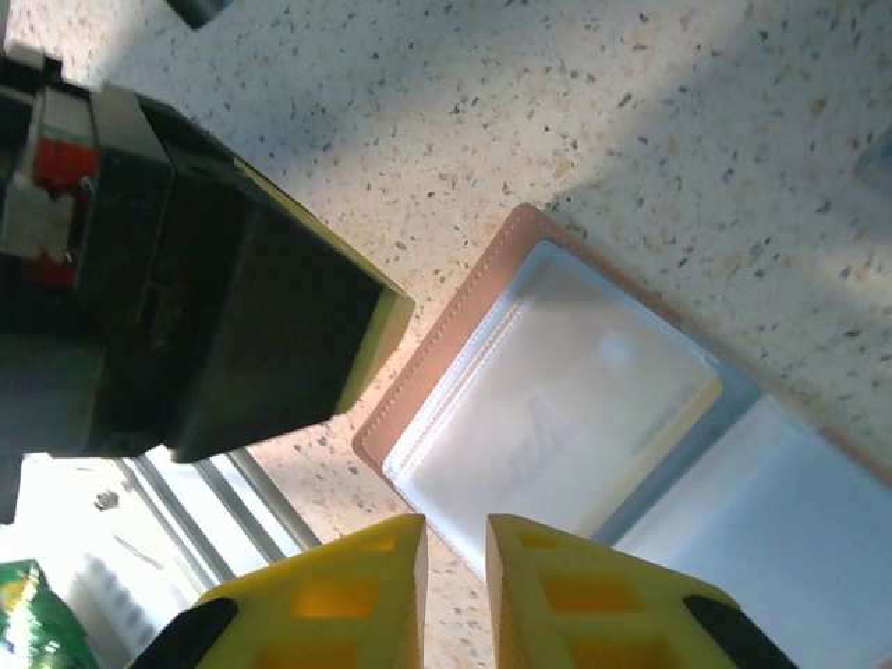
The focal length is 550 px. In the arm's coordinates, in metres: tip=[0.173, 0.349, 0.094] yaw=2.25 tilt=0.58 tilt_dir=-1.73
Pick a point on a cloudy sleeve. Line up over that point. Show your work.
Cloudy sleeve: pixel (558, 418)
Spot straight below the gripper: (555, 449)
Error right in the picture: about 0.001 m
Error up in the picture: about 0.009 m
Picture right, in the arm's axes = (cos(yaw), sin(yaw)) = (cos(2.25), sin(2.25)) = (-0.628, 0.778)
Picture up, in the arm's axes = (-sin(yaw), cos(yaw)) = (-0.778, -0.628)
Move = error right * picture right + error up * picture up = 0.001 * (-0.628, 0.778) + 0.009 * (-0.778, -0.628) = (-0.008, -0.005) m
New position = tip + move = (0.173, 0.349) + (-0.008, -0.005) = (0.165, 0.344) m
Length of the move = sqrt((-0.008)^2 + (-0.005)^2) = 0.009 m
Lined up already (within 0.02 m)? 0.009 < 0.02, so yes
